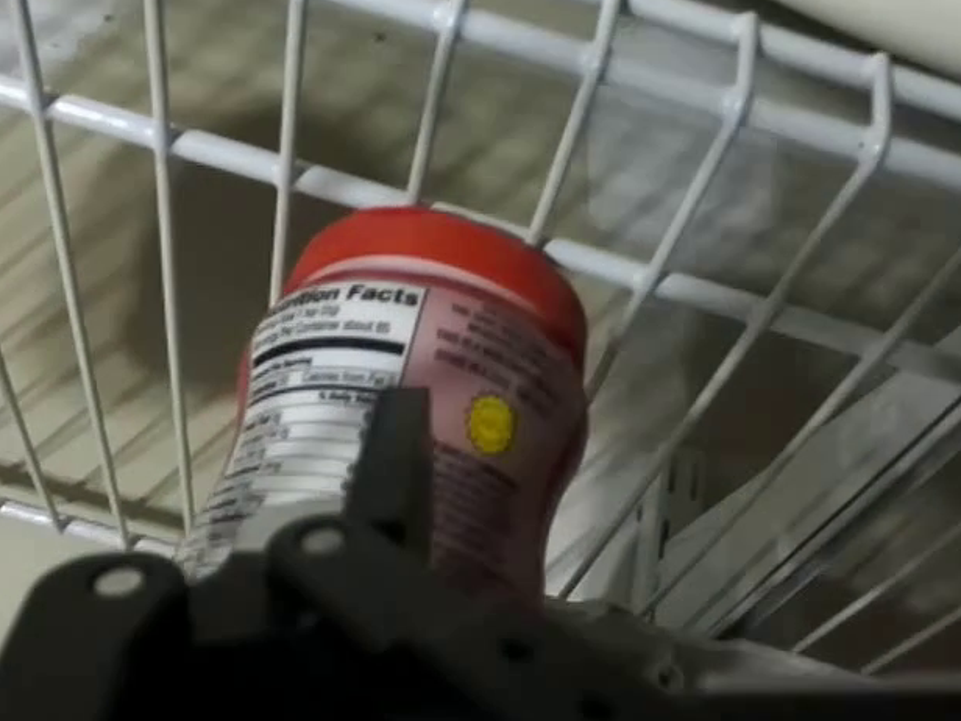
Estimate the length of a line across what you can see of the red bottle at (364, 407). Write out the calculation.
Physical span ≈ 6.5 cm
Edge pixels: (241, 371), (574, 468)
Span in the image = √((574 - 241)² + (468 - 371)²) = 347 px
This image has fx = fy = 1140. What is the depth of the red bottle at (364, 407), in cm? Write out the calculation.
Depth = focal length · physical span / span in the image = 1140 · 6.5 / 347 = 21.4 cm
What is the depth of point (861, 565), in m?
0.325
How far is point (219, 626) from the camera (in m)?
0.110
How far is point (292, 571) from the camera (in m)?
0.109
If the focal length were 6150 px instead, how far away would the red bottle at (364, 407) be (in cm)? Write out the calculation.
Depth = focal length · physical span / span in the image = 6150 · 6.5 / 347 = 115.2 cm
